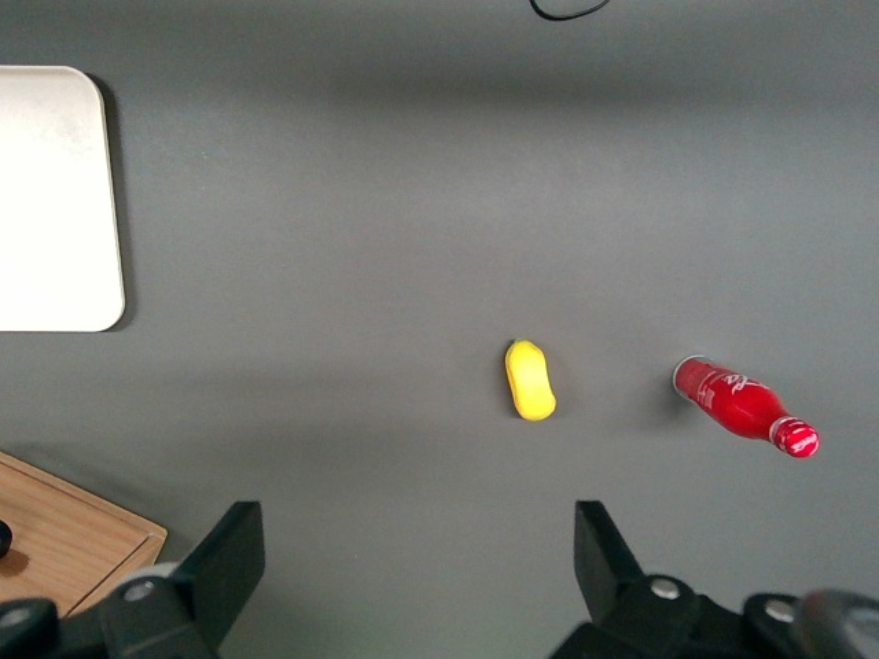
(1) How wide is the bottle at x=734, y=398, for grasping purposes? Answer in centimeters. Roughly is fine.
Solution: 5 centimeters
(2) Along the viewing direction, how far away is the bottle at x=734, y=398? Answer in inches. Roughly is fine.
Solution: 19 inches
